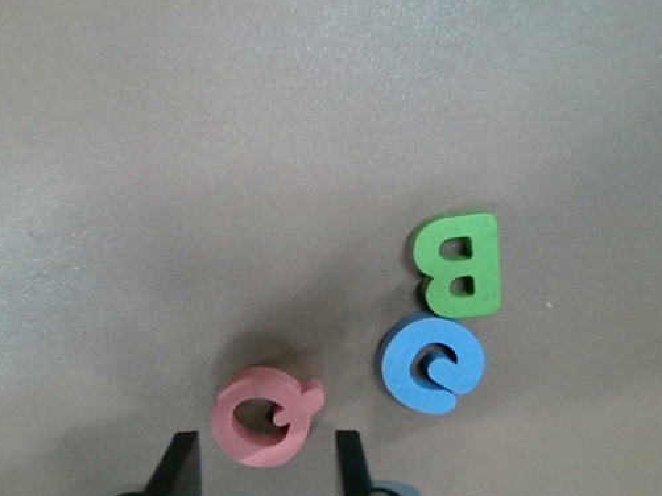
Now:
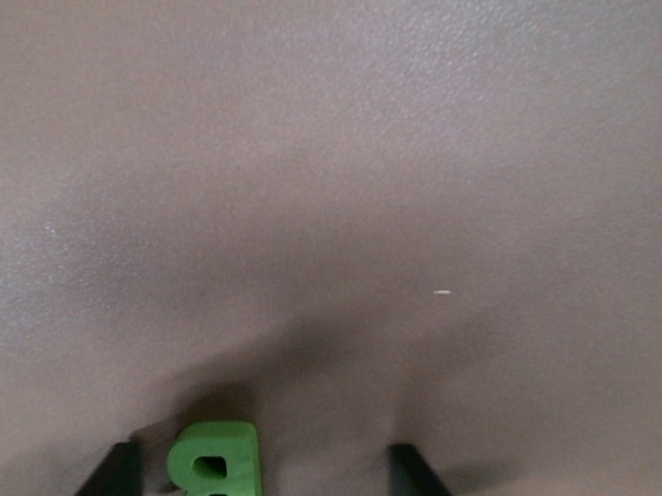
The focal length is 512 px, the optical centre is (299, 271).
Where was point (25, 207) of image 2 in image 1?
[271, 10]
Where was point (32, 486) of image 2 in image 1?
[266, 303]
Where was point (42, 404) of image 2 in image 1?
[280, 214]
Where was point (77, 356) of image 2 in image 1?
[317, 160]
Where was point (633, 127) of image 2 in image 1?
out of view
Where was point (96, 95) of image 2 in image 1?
out of view
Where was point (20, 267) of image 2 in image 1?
[264, 72]
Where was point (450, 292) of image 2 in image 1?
out of view
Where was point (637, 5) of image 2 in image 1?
out of view
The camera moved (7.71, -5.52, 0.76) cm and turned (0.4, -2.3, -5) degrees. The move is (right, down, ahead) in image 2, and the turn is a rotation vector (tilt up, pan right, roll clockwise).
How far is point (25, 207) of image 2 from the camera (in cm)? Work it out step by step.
Same point in image 1: (271, 10)
Lens distortion: small
With the camera's turn undone = (271, 10) rotated by (-0.4, 2.3, 5) degrees = (314, 14)
Parallax in x = 314 - 25 = 289 px
Pixels from centre = 314 - 299 = 15 px
Depth = (focal length * move right - pixels from centre * move ahead) / parallax = (512 * 7.71 - 15 * 0.76) / 289 = (3947.52 - 11.4) / 289 = 3936.12 / 289 = 13.6 cm
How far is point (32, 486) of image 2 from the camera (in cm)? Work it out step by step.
Same point in image 1: (266, 303)
Lens distortion: small
With the camera's turn undone = (266, 303) rotated by (-0.4, 2.3, 5) degrees = (284, 304)
Parallax in x = 284 - 32 = 252 px
Pixels from centre = 284 - 299 = -15 px
Depth = (focal length * move right - pixels from centre * move ahead) / parallax = (512 * 7.71 - (-15) * 0.76) / 252 = (3947.52 - (-11.4)) / 252 = 3958.92 / 252 = 15.7 cm
